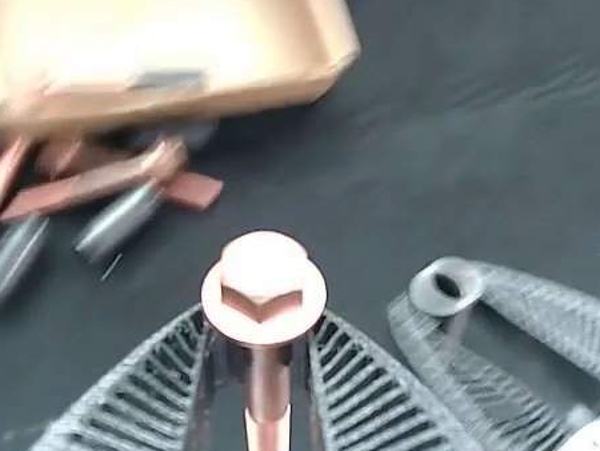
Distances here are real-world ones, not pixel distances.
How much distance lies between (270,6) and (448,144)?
0.411 ft

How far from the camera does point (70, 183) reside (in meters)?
0.267

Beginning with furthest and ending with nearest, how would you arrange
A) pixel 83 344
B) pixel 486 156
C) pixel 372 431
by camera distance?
pixel 486 156
pixel 83 344
pixel 372 431

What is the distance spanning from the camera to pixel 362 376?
0.340 feet

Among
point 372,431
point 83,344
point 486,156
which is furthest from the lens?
point 486,156

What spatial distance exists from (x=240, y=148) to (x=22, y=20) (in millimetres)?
114

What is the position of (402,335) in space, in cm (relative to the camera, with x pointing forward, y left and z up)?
(30.4, -5.1, -5.5)

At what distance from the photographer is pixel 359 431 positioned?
0.092 metres

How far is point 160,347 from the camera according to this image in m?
0.111

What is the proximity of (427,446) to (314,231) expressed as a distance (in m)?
0.219

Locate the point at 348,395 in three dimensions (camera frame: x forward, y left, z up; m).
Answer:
(0.100, -0.008, -0.028)

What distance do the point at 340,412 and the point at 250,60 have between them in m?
0.243

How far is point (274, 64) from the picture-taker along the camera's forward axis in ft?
1.002

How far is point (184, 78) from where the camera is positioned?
0.912 ft

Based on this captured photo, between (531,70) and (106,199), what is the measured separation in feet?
0.884

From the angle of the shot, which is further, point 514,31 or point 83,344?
point 514,31

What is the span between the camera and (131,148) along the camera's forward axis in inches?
11.12

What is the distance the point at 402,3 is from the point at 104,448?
13.12 inches

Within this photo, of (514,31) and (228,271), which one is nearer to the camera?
(228,271)

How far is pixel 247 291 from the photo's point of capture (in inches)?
4.36

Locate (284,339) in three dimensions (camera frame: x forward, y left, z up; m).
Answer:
(0.112, 0.003, -0.021)

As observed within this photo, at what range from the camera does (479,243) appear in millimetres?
335

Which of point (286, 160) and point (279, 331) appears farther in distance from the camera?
point (286, 160)
